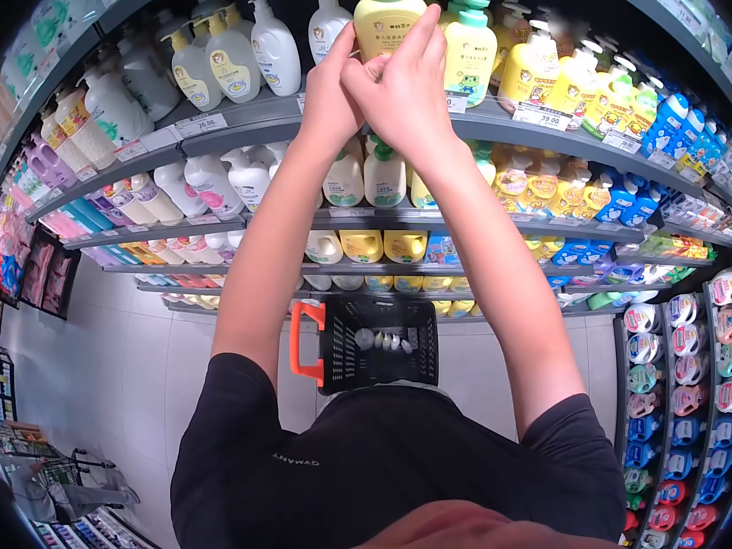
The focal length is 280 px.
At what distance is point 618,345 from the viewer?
1473 millimetres

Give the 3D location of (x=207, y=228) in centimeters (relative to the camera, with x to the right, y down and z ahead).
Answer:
(-46.1, -13.0, 71.7)

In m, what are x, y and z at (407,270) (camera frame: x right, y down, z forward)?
(0.139, -0.013, 0.947)

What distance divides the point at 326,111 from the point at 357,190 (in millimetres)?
353

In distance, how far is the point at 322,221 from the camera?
0.649 m

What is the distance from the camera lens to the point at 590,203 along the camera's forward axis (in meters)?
0.518

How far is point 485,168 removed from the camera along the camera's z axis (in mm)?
478

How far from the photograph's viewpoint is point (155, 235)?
752mm

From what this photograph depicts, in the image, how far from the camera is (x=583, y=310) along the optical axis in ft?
4.996

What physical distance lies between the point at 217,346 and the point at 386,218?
46.1 centimetres

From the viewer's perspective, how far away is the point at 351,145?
0.507 m

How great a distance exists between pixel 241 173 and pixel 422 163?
448 mm

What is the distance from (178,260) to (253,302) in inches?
37.31

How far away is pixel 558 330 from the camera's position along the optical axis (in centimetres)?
25.6

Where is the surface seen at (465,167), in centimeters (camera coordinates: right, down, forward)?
(8.7, -9.3, 22.3)

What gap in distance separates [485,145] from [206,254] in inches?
39.31

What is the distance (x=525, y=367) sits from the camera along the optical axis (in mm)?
253
